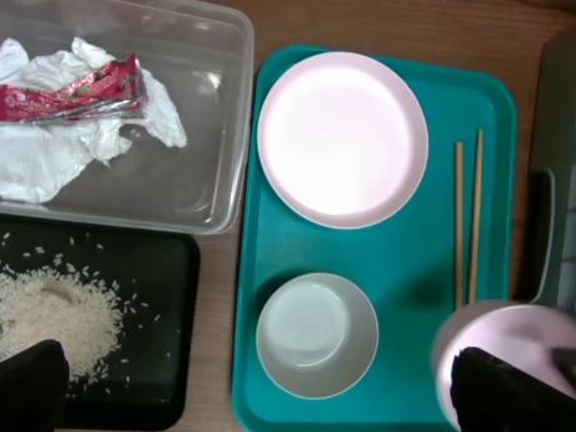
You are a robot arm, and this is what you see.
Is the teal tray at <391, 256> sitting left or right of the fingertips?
Right
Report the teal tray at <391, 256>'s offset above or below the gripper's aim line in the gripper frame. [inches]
Down by 6.3 inches
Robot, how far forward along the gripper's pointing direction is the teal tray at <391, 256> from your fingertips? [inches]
~12.4 inches
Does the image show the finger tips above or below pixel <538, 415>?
Above
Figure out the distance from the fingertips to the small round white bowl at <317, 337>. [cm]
~35.2 centimetres
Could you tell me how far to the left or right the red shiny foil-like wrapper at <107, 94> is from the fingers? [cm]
Left by 14.1 centimetres
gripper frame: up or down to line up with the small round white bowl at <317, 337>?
Down
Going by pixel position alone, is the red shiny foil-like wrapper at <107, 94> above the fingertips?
Yes
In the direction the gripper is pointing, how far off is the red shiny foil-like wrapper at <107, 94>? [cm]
~30.5 centimetres
